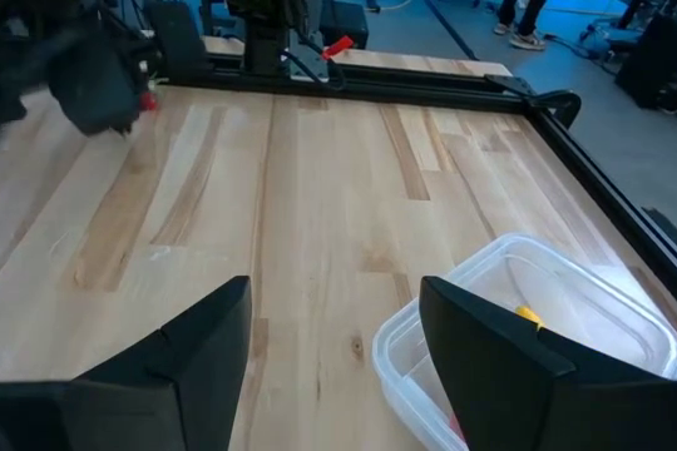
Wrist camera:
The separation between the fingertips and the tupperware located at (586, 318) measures 11.5 in.
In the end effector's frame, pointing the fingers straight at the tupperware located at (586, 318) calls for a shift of 8.0 in right and 4.8 in down.
